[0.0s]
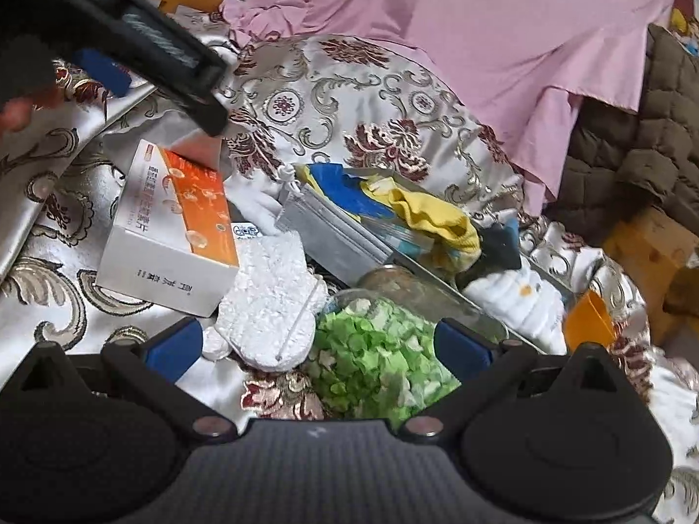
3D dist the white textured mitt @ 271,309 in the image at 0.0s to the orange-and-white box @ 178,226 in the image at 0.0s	0.07 m
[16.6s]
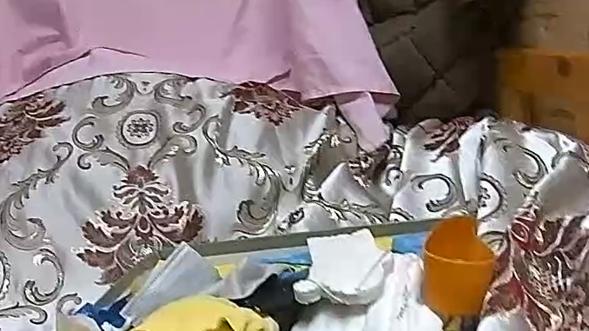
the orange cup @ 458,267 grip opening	0.05 m
